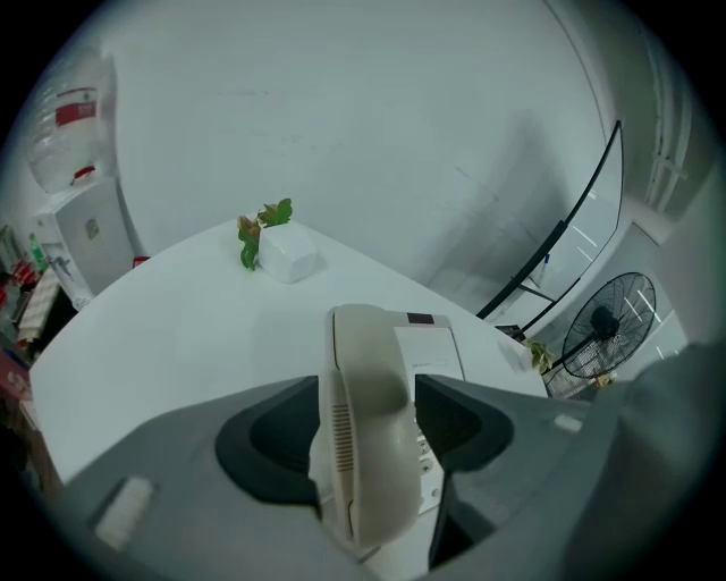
**how far away is the spot at pixel <323, 445> from the camera in this shot
Reply in plain English.**
The distance from the camera to the spot at pixel <323, 445> is 12.4 cm.

**Which lies at the greater depth: the spot at pixel <292, 368> or the spot at pixel <335, 386>? Reply in plain English.**
Of the spot at pixel <292, 368> and the spot at pixel <335, 386>, the one with the larger depth is the spot at pixel <292, 368>.

**Does the spot at pixel <254, 318> appear deeper in the image than the spot at pixel <322, 246>?**
no

**How much distance separates the camera from the spot at pixel <455, 177>? Reply in plain English.**
The distance from the camera to the spot at pixel <455, 177> is 51.5 cm.

